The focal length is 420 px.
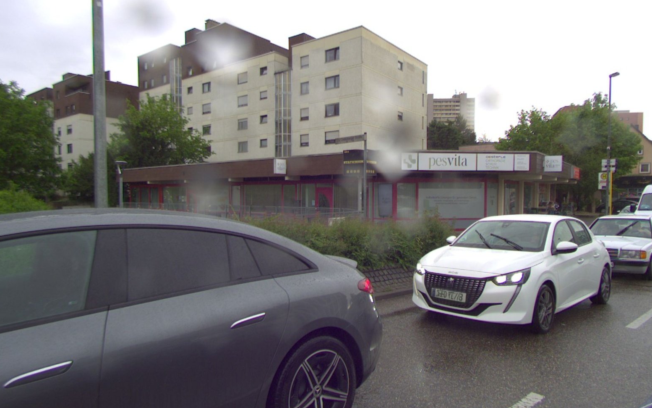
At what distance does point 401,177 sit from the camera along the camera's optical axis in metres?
21.6

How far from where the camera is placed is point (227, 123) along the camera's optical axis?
172ft

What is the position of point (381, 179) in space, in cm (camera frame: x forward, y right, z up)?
(2207, 289, 126)

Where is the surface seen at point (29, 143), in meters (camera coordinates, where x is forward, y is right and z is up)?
(36.36, -26.51, 5.23)

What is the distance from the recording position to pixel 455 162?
20674mm

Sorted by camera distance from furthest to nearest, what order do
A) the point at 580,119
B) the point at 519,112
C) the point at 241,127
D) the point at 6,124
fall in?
the point at 241,127, the point at 519,112, the point at 580,119, the point at 6,124

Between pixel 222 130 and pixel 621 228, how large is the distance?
48.0 meters

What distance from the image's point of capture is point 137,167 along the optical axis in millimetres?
34462

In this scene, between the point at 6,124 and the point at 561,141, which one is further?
the point at 561,141

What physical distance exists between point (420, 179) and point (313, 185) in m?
7.34

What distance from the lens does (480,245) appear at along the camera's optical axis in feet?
20.1

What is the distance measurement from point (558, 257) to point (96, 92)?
6.63m

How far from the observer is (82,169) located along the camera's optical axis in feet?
180

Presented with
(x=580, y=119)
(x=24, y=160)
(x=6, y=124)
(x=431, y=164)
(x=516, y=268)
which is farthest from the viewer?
(x=580, y=119)

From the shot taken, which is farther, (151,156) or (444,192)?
(151,156)

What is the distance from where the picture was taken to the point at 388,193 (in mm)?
22165

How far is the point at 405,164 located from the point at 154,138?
28.0 metres

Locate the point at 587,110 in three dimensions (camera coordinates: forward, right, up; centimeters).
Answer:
(4127, 2531, 871)

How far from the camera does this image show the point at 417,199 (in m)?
21.8

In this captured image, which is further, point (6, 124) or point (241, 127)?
point (241, 127)

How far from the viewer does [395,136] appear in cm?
4604

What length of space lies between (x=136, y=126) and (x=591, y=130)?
4177 cm

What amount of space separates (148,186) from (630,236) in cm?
3424
